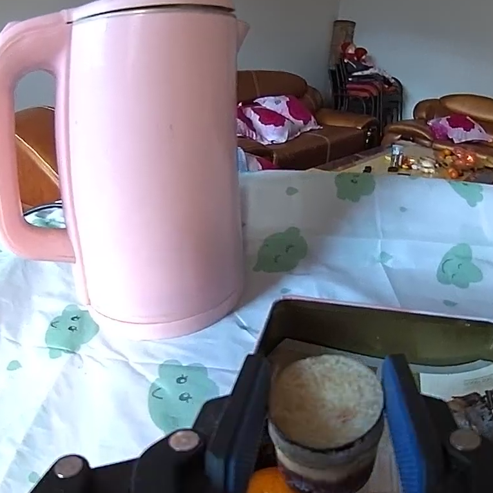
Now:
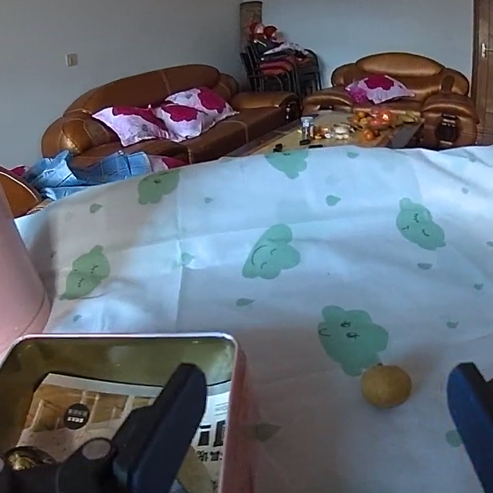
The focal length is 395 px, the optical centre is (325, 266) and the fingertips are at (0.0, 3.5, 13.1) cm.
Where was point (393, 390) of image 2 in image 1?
out of view
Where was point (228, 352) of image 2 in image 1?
out of view
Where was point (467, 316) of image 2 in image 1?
out of view
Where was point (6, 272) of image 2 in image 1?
[231, 230]
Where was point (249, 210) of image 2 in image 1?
[438, 226]
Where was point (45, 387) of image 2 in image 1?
[282, 352]
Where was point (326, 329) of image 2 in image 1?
out of view
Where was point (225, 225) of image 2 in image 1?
[419, 235]
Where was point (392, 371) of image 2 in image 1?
out of view
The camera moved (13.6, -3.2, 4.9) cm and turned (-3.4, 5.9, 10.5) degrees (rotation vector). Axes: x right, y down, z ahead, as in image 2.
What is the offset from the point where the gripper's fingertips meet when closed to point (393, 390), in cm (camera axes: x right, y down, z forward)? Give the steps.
In image 1: out of view, so can't triangulate
Depth ~ 19.6 cm
Right of the camera ~ 3.5 cm
Down from the camera ~ 6.4 cm
Offset = (right, down, depth) - fingertips = (3.5, 6.4, 19.6) - (0.0, 3.5, 13.1) = (3.5, 2.9, 6.5) cm
If I closed now, would that point be between the fingertips? no
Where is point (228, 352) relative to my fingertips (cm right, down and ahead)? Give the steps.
In image 1: out of view, so can't triangulate
Depth ~ 19.4 cm
Right of the camera ~ -5.0 cm
Down from the camera ~ 4.4 cm
Offset = (right, down, depth) - fingertips = (-5.0, 4.4, 19.4) - (0.0, 3.5, 13.1) = (-5.0, 0.9, 6.3) cm
If I closed now, would that point be between the fingertips? no
